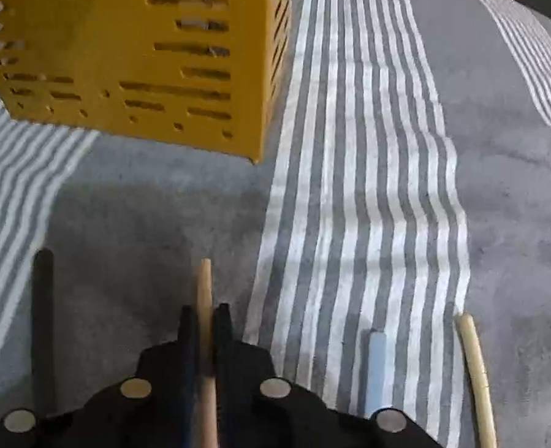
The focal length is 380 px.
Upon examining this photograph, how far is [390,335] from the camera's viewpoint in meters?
0.134

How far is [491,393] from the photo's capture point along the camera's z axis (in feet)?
0.403

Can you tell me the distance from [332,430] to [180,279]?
90mm

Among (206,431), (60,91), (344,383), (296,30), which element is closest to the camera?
(206,431)

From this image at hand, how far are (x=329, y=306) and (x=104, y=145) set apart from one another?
130mm

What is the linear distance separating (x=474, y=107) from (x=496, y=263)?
0.106 m

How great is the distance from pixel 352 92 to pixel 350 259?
103 mm

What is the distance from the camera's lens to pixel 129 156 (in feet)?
0.552

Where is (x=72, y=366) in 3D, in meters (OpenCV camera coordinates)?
(-0.072, 0.053, 0.116)

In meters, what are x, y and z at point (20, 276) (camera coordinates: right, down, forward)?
(-0.106, 0.023, 0.131)

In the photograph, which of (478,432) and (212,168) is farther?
(212,168)

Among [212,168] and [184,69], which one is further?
[212,168]

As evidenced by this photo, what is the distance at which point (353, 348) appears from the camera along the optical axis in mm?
131

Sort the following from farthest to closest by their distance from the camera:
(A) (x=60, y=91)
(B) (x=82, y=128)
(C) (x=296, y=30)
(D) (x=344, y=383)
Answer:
(C) (x=296, y=30) → (B) (x=82, y=128) → (A) (x=60, y=91) → (D) (x=344, y=383)

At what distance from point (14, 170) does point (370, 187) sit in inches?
6.91

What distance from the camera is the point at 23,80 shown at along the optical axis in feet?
0.498

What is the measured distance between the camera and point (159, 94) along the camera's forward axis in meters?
0.150

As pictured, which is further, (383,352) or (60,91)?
(60,91)

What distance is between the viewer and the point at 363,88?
20.4 cm

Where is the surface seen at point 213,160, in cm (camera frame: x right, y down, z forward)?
(-2.8, -2.9, 17.1)

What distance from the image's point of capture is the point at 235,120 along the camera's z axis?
0.512ft

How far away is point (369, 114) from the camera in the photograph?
19.2 centimetres

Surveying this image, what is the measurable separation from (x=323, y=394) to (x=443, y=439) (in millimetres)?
52
